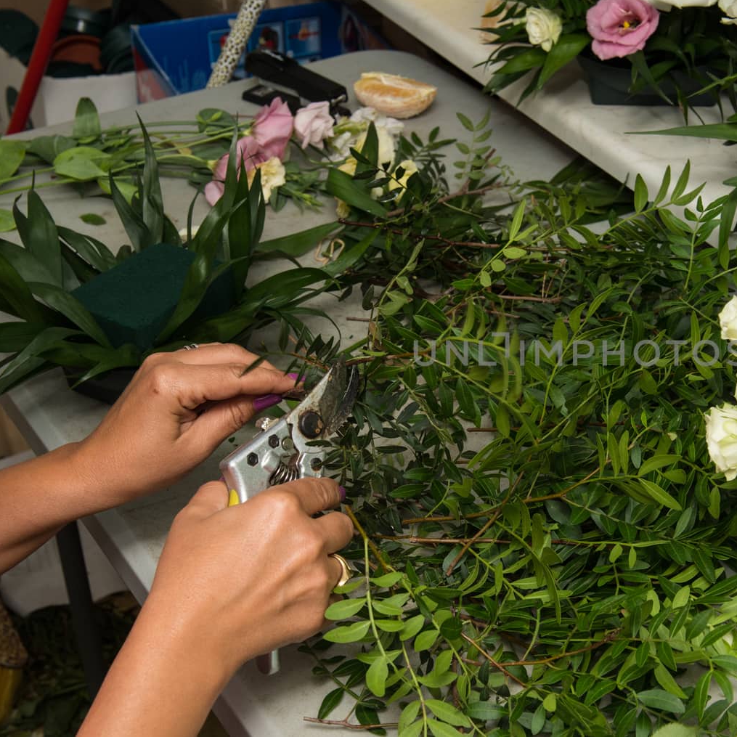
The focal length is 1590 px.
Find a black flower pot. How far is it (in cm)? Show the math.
Pixel: (619, 86)
Edge pixels: (587, 78), (714, 99)
Size in the image = √((714 - 587)² + (99 - 78)²) = 129 px
Actual size ≈ 10.3 cm
Depth = focal length · actual size / size in the image = 1590 · 10.3 / 129 = 127.0 cm
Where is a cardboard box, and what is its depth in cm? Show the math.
Pixel: (209, 33)
Edge pixels: (134, 61), (362, 24)
Size in the image = √((362 - 134)² + (61 - 24)²) = 231 px
Actual size ≈ 25.4 cm
Depth = focal length · actual size / size in the image = 1590 · 25.4 / 231 = 174.8 cm
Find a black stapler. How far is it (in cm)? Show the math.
Pixel: (291, 83)
Edge pixels: (244, 67), (347, 101)
Size in the image = √((347 - 244)² + (101 - 67)²) = 108 px
Actual size ≈ 10.1 cm
Depth = focal length · actual size / size in the image = 1590 · 10.1 / 108 = 148.7 cm
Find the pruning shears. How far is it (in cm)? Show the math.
Pixel: (291, 448)
Edge pixels: (258, 666), (338, 362)
Size in the image = √((338 - 258)² + (666 - 362)²) = 314 px
Actual size ≈ 19.2 cm
Depth = focal length · actual size / size in the image = 1590 · 19.2 / 314 = 97.2 cm
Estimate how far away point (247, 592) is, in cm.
90.5
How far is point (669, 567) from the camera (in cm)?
95.5
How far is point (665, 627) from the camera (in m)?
0.91
